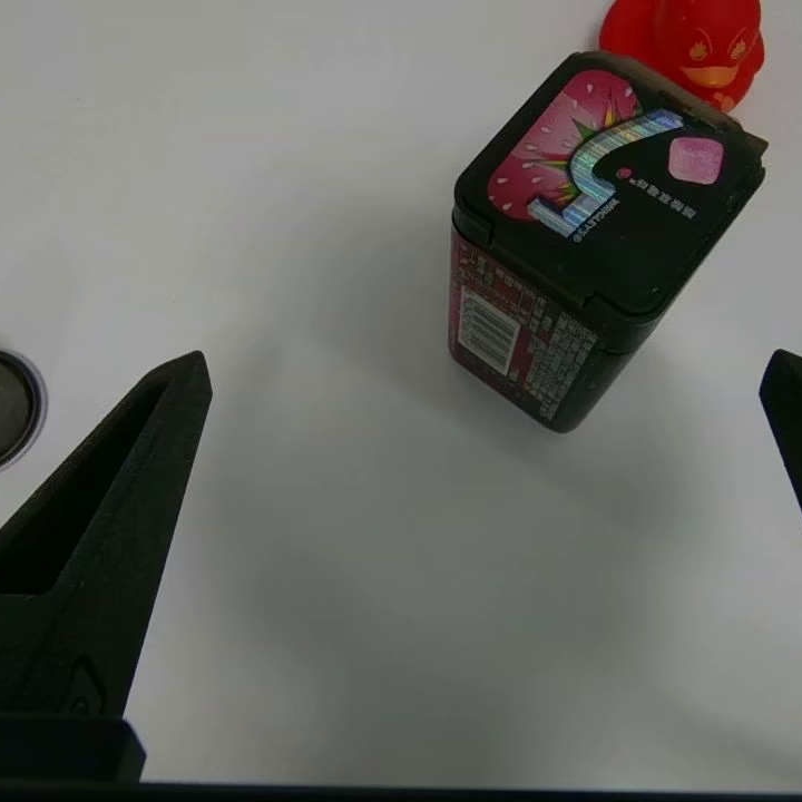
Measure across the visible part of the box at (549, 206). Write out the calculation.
Actual size: about 4.2 cm
Edges: (478, 154), (675, 300)
Size in pixels = sqrt((675 - 478)^2 + (300 - 154)^2) = 245 px
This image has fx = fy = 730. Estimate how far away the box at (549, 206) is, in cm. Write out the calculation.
Distance from the camera = focal length * actual size / size in pixels = 730 * 4.2 / 245 = 12.5 cm
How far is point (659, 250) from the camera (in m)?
0.119
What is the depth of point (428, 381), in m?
0.199
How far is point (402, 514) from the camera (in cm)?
18.8
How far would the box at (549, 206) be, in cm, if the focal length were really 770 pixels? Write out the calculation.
Distance from the camera = focal length * actual size / size in pixels = 770 * 4.2 / 245 = 13.2 cm
